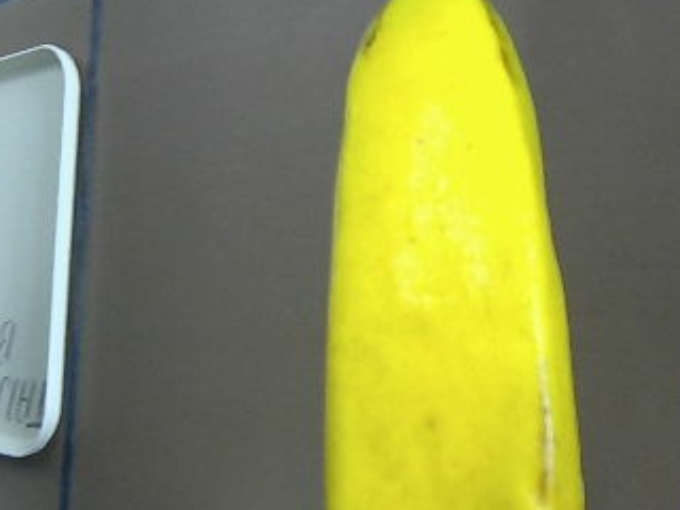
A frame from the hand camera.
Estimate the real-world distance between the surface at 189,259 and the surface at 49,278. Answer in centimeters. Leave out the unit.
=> 13.6
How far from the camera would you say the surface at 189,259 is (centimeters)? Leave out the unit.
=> 55.1
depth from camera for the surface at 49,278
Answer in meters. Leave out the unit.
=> 0.639
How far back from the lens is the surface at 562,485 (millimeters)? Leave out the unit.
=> 121
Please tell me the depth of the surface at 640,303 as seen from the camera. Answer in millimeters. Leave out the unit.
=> 373
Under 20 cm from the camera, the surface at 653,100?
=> no
